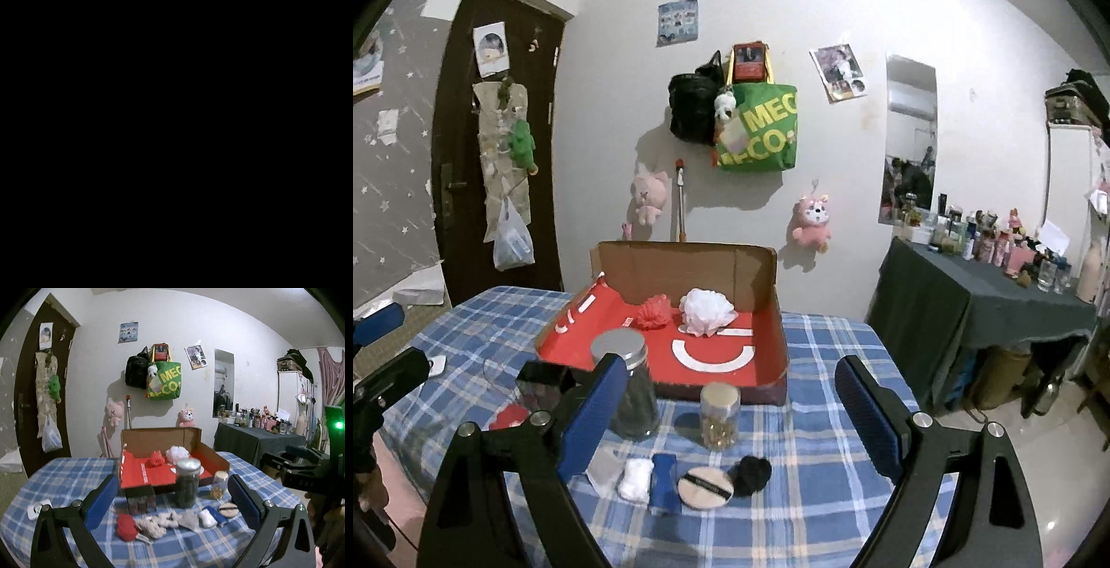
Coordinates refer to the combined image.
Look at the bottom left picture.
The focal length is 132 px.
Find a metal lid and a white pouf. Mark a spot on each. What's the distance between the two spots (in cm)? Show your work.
Metal lid: at (188, 463), depth ≈ 29.5 cm
White pouf: at (178, 453), depth ≈ 53.3 cm
Gap across the image ≈ 1.4 cm
Depth gap = 53.3 − 29.5 = 23.8 cm
Total distance = √(gap across the image² + depth gap²) = √(1.4² + 23.8²) = 23.8 cm
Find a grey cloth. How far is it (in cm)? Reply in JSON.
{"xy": [189, 520], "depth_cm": 24.7}
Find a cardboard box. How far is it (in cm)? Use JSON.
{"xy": [213, 458], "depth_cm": 50.5}
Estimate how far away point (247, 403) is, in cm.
154.9
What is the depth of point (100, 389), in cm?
118.3
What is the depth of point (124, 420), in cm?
132.3
